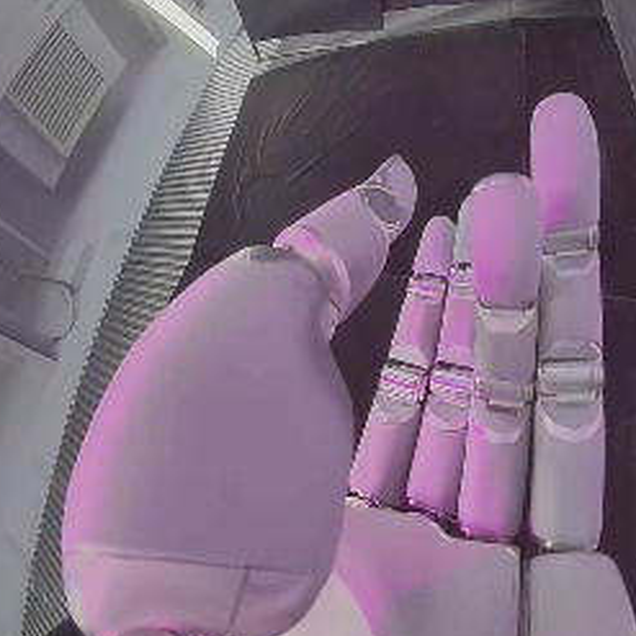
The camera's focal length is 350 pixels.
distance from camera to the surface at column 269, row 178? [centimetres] Somewhere near 106.5cm.
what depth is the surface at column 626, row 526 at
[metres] 0.424m, roughly.
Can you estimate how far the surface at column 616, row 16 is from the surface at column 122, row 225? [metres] That's roughly 1.616m.
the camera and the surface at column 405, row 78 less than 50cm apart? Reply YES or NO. NO.
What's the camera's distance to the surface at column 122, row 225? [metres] I'd say 1.354m.
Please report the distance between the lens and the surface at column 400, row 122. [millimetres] The depth is 913mm.
